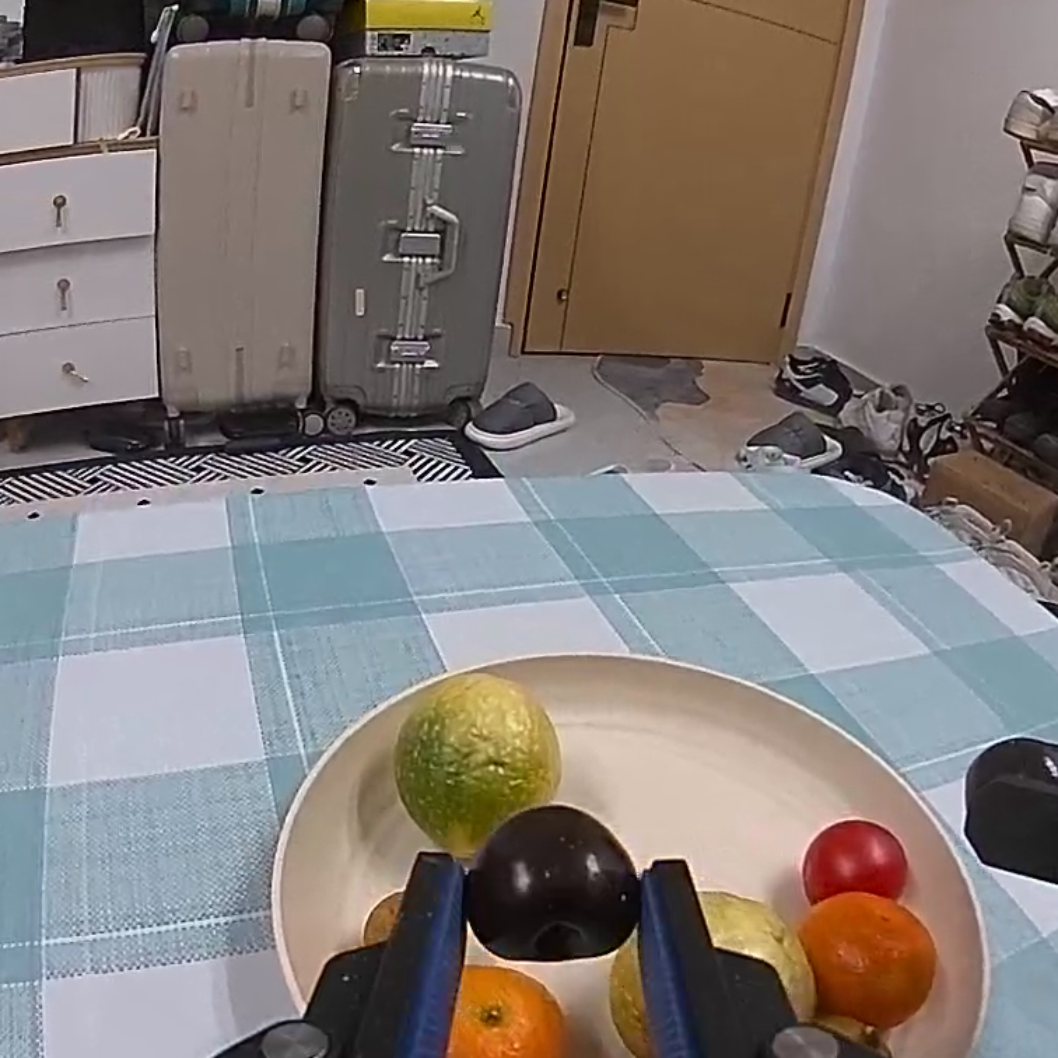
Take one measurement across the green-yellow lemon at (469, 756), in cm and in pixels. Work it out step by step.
True size ≈ 5.0 cm
Edge pixels: (402, 804), (542, 706)
Size in the image = sqrt((542 - 402)^2 + (804 - 706)^2) = 171 px
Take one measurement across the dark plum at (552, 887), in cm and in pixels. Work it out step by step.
True size ≈ 2.4 cm
Edge pixels: (552, 805), (552, 962)
Size in the image = 962 - 805 = 157 px
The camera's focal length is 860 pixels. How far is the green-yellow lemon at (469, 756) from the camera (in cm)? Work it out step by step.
Depth = focal length * true size / size in the image = 860 * 5.0 / 171 = 25.1 cm
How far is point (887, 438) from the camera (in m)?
1.926
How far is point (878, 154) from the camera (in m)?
2.054
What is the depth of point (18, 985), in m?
0.196
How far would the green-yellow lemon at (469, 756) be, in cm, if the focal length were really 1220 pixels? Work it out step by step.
Depth = focal length * true size / size in the image = 1220 * 5.0 / 171 = 35.7 cm
